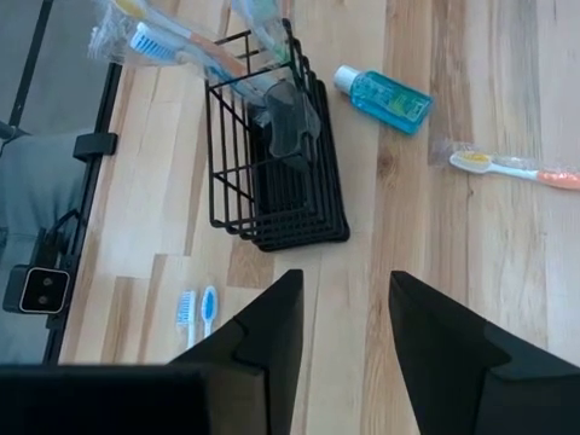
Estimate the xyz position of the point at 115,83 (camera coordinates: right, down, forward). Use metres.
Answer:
(-0.212, -0.163, 0.486)

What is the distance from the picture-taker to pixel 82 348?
40.9 cm

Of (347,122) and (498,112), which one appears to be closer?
(498,112)

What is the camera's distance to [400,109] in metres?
0.330

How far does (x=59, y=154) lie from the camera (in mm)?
793

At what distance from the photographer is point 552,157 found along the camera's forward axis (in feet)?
0.968

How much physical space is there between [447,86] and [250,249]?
231 millimetres

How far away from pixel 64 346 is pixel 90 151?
215 mm

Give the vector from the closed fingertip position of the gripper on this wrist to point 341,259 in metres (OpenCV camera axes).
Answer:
(0.029, 0.017, 0.228)

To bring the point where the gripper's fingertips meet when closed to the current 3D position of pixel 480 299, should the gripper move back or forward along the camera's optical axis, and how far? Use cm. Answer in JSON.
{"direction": "forward", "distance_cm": 18.2}

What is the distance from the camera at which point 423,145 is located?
335 millimetres

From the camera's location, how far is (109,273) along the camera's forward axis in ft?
1.379

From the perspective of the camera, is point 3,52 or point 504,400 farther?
point 3,52

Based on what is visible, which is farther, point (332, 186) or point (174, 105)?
point (174, 105)

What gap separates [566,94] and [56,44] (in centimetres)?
222.5

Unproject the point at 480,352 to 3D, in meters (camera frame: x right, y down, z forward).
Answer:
(0.030, 0.021, 0.059)

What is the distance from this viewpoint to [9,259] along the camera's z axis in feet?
2.494

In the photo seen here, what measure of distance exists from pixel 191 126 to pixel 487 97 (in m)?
0.295

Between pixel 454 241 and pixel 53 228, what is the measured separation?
0.404 m

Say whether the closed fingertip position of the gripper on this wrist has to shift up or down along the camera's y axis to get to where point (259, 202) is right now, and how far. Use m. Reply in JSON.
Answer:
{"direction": "up", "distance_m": 0.033}

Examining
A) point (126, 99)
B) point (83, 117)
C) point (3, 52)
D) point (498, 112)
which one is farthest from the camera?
point (3, 52)

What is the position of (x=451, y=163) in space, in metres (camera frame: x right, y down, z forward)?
(0.136, -0.045, 0.322)

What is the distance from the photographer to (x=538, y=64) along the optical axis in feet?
1.036

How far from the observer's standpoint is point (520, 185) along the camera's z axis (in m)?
0.299

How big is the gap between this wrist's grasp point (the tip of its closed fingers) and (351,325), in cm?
22.6

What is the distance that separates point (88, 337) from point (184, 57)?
31.1cm

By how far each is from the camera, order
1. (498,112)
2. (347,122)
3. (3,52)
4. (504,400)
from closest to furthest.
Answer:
1. (504,400)
2. (498,112)
3. (347,122)
4. (3,52)
